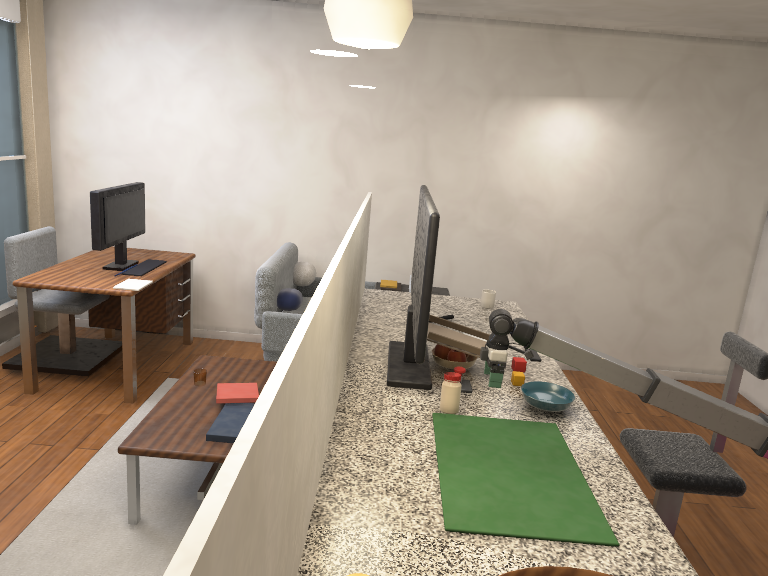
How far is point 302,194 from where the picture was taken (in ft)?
16.004

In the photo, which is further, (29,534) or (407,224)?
(407,224)

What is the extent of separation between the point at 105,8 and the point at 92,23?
0.502 feet

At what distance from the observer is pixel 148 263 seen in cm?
435.5

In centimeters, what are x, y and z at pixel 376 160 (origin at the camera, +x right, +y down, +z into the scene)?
(-5.9, -100.8, 479.4)

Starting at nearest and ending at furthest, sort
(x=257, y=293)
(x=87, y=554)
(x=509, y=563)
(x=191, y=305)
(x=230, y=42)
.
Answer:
(x=509, y=563) → (x=87, y=554) → (x=257, y=293) → (x=230, y=42) → (x=191, y=305)

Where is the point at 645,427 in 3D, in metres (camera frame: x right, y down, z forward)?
(1.815, 0.968, 4.209)

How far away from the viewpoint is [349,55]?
1.273m

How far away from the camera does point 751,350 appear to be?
2250mm

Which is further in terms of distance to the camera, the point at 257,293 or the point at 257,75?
the point at 257,75

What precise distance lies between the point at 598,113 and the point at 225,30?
9.547 feet

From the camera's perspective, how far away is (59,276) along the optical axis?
3897 mm

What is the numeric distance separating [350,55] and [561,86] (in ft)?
12.410

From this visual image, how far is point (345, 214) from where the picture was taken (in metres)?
4.909

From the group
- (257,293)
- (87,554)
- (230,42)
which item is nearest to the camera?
(87,554)

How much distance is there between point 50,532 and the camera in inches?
104.95

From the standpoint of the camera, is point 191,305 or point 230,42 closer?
point 230,42

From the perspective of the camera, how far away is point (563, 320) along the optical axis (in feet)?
16.673

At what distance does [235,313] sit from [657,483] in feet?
12.192

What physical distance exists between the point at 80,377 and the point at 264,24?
2.897 meters

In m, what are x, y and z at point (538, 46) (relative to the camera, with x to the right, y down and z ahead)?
(1.159, -1.812, 4.550)

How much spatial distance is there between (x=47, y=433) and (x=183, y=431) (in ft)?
4.015

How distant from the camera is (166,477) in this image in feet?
10.292
